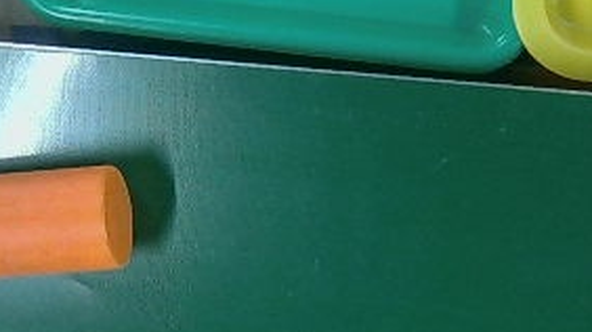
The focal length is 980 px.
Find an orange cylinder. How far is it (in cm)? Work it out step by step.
Location: (59, 219)
Endpoints: (22, 173), (30, 274)
Apparent size = sqrt((30 - 22)^2 + (274 - 173)^2) = 101 px
Real size: about 4.4 cm
Depth = focal length * real size / apparent size = 980 * 4.4 / 101 = 42.7 cm
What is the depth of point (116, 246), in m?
0.426
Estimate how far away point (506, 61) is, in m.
0.462
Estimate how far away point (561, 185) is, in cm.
42.6
